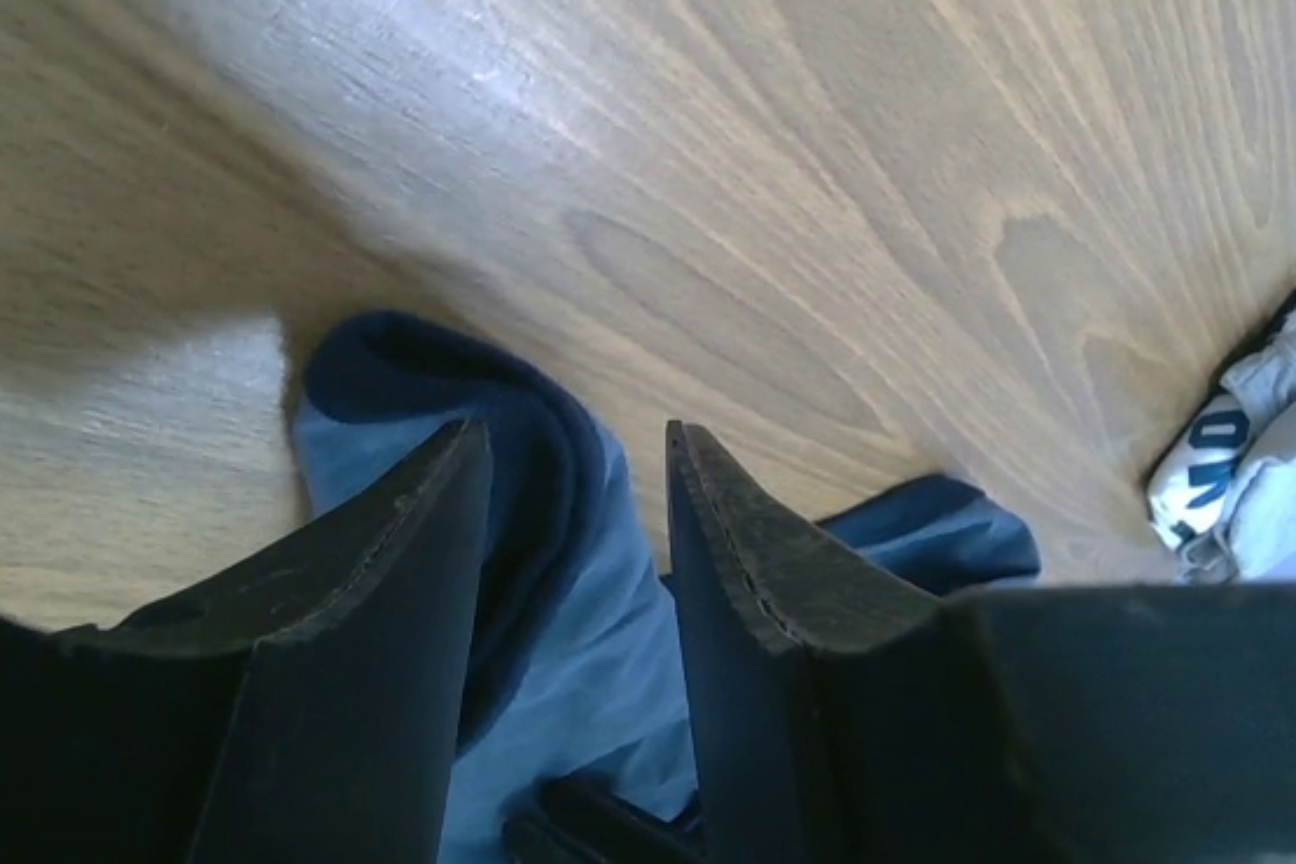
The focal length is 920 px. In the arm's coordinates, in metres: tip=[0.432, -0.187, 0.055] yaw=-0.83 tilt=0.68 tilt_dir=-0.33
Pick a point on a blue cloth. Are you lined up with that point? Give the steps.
Blue cloth: pixel (575, 664)
Spot straight below the gripper: (483, 353)
Offset right in the picture ≈ 0.010 m
Offset up in the picture ≈ -0.089 m
Picture right, in the arm's axes = (cos(yaw), sin(yaw)) = (cos(-0.83), sin(-0.83)) = (0.675, -0.738)
Picture up, in the arm's axes = (-sin(yaw), cos(yaw)) = (0.738, 0.675)
Move = offset right · picture right + offset up · picture up = 0.010 · (0.675, -0.738) + (-0.089) · (0.738, 0.675) = (-0.059, -0.067) m
New position = tip + move = (0.432, -0.187) + (-0.059, -0.067) = (0.373, -0.254) m
Distance to move = √((-0.059)² + (-0.067)²) = 0.089 m
Lined up (within 0.02 m)? 0.089 ≥ 0.02, so no
